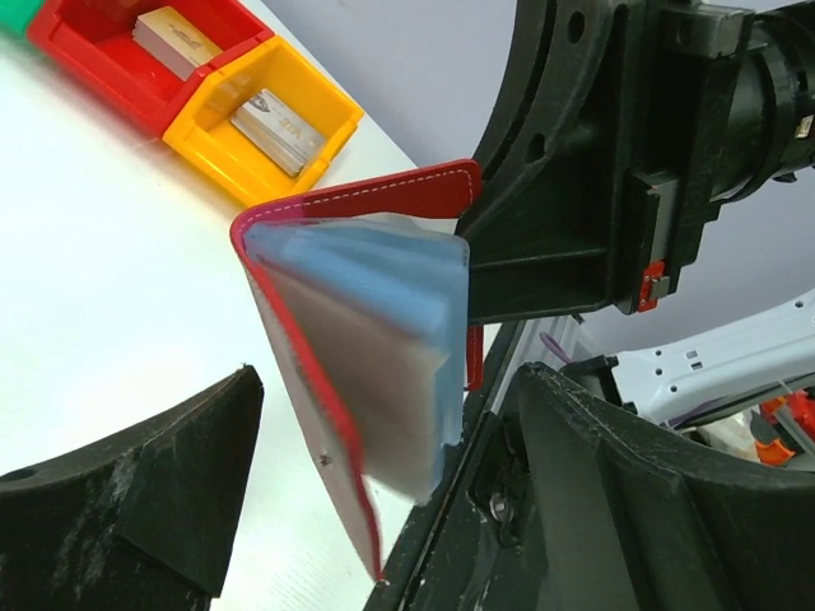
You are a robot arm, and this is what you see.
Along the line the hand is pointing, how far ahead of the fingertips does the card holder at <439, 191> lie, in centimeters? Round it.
Approximately 5 cm.

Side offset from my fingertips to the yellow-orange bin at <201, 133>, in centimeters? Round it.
18 cm left.

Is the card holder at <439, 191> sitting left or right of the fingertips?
Right.

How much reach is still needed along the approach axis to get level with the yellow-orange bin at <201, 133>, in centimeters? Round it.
Approximately 32 cm.

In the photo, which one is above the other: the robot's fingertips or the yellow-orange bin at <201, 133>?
The yellow-orange bin at <201, 133>.

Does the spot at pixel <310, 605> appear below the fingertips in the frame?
Yes.

